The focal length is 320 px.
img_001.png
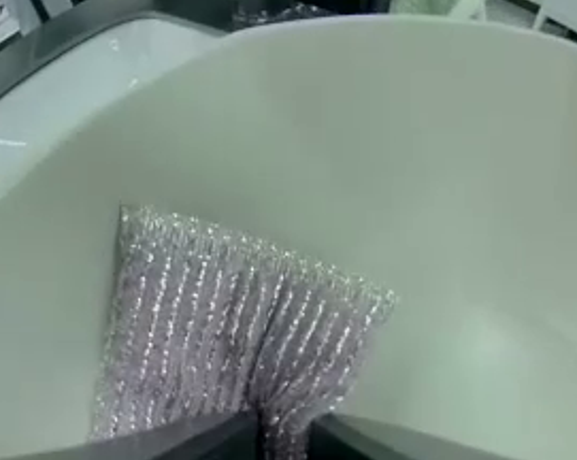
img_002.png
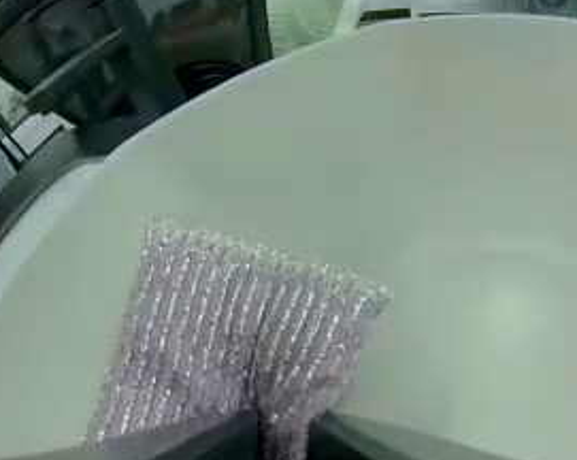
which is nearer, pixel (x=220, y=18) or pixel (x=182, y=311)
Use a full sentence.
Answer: From the camera's viewpoint, the closer of pixel (x=220, y=18) and pixel (x=182, y=311) is pixel (x=182, y=311).
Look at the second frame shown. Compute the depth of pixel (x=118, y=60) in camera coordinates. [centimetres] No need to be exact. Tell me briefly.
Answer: The photo places pixel (x=118, y=60) at a depth of 28 cm.
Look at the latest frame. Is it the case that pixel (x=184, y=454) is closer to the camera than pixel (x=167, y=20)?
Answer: yes
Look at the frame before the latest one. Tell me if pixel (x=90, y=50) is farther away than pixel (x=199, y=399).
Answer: yes
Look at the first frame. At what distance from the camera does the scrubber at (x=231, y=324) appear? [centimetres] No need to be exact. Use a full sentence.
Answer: From the lens, the scrubber at (x=231, y=324) is about 10 cm away.
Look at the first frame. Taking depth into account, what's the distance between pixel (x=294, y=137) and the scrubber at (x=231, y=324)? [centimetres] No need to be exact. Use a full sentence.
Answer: Measured point to point, pixel (x=294, y=137) and the scrubber at (x=231, y=324) are 7 cm apart.
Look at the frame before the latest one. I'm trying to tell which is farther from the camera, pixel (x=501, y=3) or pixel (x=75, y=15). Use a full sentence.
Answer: When pixel (x=501, y=3) and pixel (x=75, y=15) are compared by camera distance, the farther is pixel (x=501, y=3).
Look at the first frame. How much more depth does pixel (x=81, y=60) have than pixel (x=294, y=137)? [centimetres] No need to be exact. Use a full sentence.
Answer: Subtracting the depth of pixel (x=294, y=137) from that of pixel (x=81, y=60) gives 22 cm.
